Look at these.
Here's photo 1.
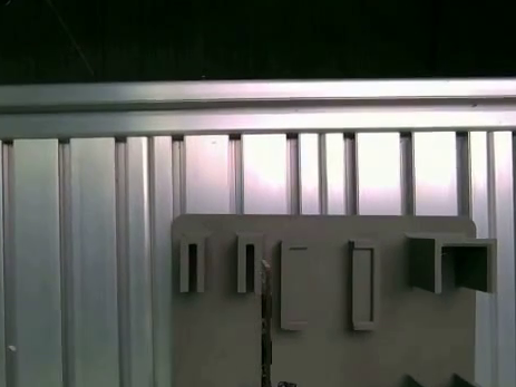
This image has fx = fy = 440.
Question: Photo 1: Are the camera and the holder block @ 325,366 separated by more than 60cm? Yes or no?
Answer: no

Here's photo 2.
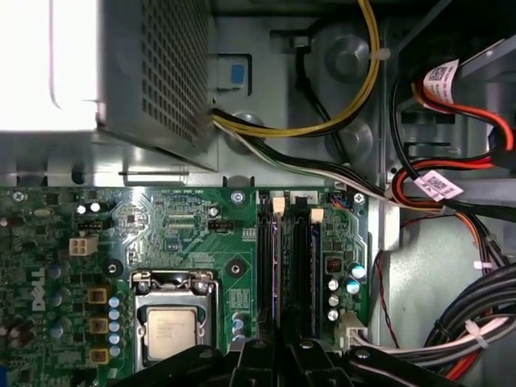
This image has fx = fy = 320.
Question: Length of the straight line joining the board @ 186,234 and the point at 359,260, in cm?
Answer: 10.6cm

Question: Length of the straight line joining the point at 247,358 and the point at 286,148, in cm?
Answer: 12.9cm

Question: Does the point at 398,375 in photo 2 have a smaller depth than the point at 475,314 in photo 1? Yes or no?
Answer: yes

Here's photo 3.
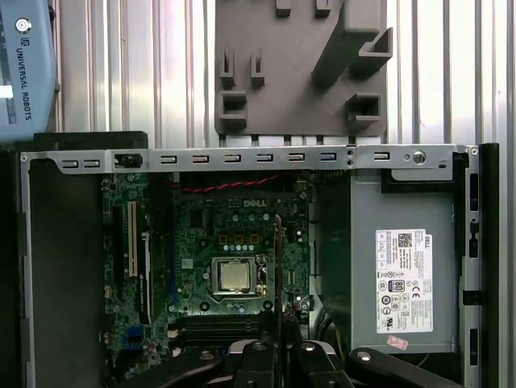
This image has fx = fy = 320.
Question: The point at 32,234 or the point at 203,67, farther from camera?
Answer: the point at 203,67

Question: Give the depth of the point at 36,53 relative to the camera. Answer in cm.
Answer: 34.9cm

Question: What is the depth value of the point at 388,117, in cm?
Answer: 39.0cm

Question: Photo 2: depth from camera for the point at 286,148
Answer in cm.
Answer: 19.7cm

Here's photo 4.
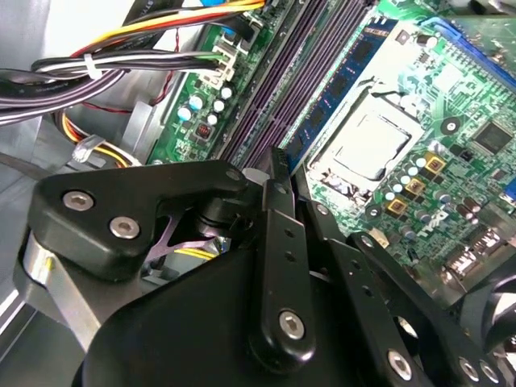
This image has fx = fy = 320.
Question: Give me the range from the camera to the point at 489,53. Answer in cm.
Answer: 16.2cm

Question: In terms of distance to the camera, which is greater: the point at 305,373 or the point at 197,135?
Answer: the point at 197,135

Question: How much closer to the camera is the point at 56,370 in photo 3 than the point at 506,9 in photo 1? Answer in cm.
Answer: 91.4cm

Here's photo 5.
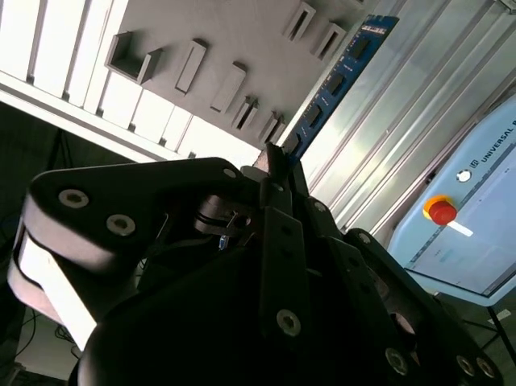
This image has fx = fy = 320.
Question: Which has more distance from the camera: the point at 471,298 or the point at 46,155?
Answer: the point at 46,155

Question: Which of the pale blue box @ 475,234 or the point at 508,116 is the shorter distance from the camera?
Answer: the point at 508,116

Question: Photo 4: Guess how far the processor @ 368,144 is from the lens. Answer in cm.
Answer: 20.0cm

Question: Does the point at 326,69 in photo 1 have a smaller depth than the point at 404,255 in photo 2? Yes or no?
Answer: no

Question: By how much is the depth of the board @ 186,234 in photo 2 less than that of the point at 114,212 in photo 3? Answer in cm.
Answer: 17.8cm

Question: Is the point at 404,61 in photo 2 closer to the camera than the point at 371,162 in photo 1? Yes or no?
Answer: yes

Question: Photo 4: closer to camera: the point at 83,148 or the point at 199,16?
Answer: the point at 199,16

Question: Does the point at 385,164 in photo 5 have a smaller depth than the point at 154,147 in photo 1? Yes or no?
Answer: no

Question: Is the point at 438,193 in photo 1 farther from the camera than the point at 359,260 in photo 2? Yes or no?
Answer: yes

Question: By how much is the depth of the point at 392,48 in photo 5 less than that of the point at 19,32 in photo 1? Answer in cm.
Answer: 75.6cm

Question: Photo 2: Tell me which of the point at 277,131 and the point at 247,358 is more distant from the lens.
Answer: the point at 277,131

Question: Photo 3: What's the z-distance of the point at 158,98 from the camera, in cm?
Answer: 38.6cm

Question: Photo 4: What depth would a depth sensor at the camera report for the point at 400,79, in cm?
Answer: 18.5cm

